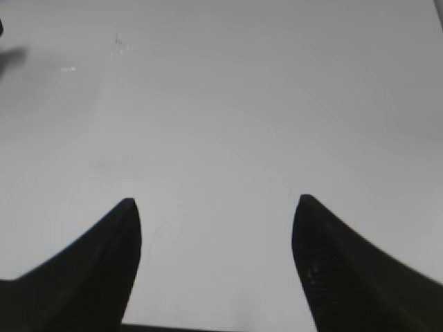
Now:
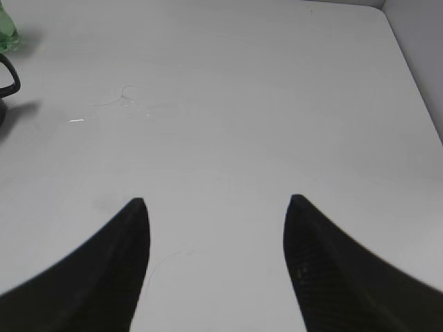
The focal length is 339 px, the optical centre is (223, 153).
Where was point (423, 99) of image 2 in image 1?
out of view
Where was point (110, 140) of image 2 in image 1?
[105, 92]
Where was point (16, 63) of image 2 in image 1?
out of view
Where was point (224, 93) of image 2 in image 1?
[230, 39]
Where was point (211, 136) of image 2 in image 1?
[215, 89]
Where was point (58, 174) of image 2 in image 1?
[51, 129]
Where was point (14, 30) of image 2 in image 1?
out of view
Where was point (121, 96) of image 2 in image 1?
[116, 41]
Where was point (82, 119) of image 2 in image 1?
[73, 67]
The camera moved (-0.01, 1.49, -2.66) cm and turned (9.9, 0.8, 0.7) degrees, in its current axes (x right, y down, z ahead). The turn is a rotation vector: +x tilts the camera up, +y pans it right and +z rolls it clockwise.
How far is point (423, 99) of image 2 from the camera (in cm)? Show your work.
Match in image 1: out of view, so can't triangulate
Depth ~ 48.8 cm
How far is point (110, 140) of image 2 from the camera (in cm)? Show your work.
Match in image 1: (105, 92)
Lens distortion: small
With the camera's turn undone = (105, 92) rotated by (-9.9, -0.8, -0.7) degrees = (101, 153)
Shift in y = 153 - 140 = 13 px
Pixels from centre = 153 - 153 = 0 px
Depth = (focal length * move down - pixels from centre * move ahead) / shift = (339 * 1.49 - 0 * (-2.66)) / 13 = (505.11 - 0) / 13 = 505.11 / 13 = 38.9 cm
